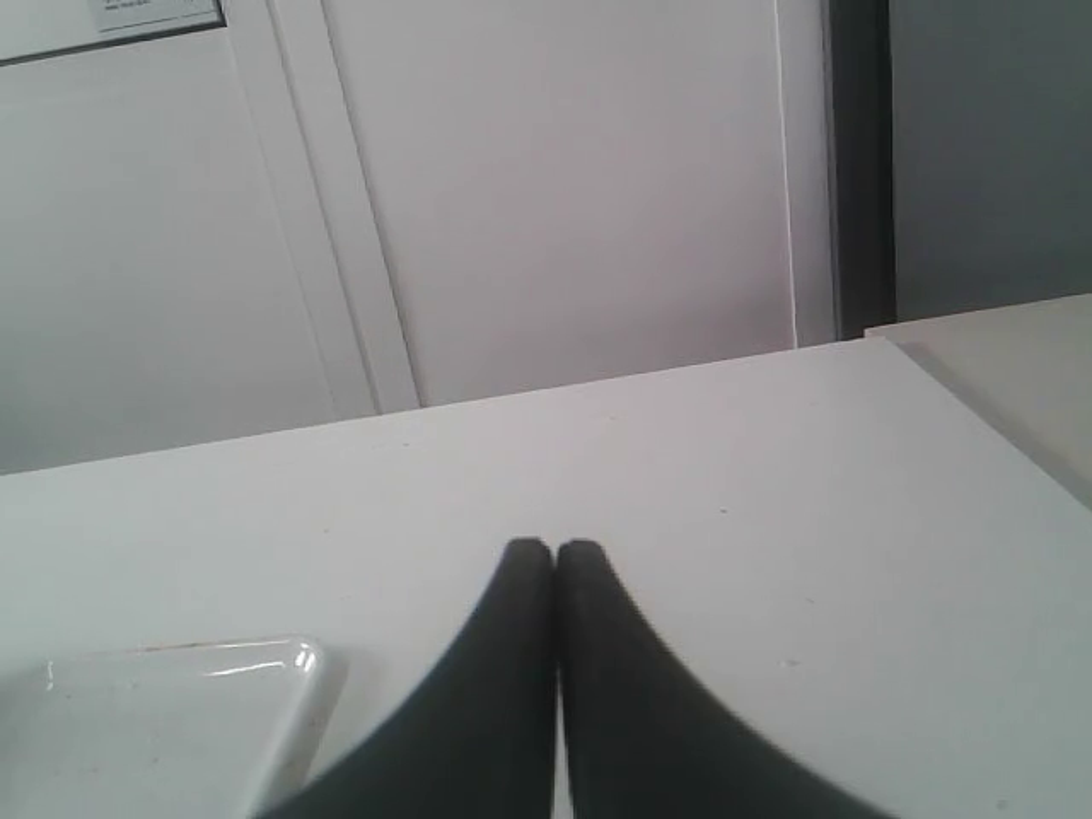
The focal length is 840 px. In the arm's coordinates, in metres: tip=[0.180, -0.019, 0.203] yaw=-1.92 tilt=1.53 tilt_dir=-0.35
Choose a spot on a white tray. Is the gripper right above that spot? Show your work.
White tray: at (207, 729)
Going straight down, the gripper lands: below the picture
Offset right in the picture: about -0.194 m
Offset up in the picture: about 0.217 m
Picture right, in the arm's axes = (cos(yaw), sin(yaw)) = (cos(-1.92), sin(-1.92)) = (-0.342, -0.940)
Picture up, in the arm's axes = (-sin(yaw), cos(yaw)) = (0.940, -0.342)
Move = offset right * picture right + offset up * picture up = -0.194 * (-0.342, -0.940) + 0.217 * (0.940, -0.342) = (0.270, 0.108) m
Target = tip + move = (0.180, -0.019) + (0.270, 0.108) = (0.450, 0.089) m
Length of the move = sqrt(0.270^2 + 0.108^2) = 0.291 m
Lined up (within 0.02 m)? 0.291 >= 0.02, so no
